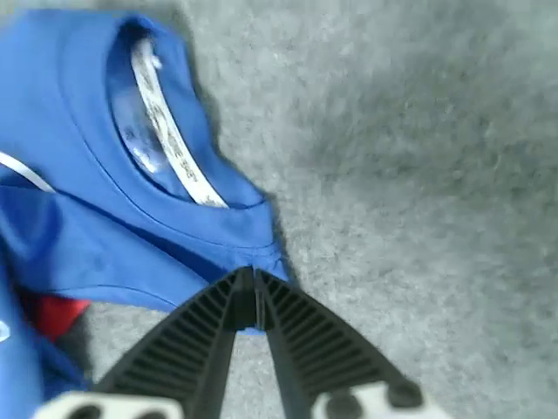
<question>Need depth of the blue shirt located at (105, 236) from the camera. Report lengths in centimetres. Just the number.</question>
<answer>19.2</answer>
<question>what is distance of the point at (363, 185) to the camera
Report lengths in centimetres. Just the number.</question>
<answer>18.6</answer>
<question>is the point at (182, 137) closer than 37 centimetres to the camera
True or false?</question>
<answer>true</answer>
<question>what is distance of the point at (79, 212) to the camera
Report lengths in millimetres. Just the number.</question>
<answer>190</answer>
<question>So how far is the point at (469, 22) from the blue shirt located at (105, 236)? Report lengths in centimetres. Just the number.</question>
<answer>19.5</answer>
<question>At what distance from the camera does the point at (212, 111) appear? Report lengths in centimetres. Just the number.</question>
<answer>19.7</answer>
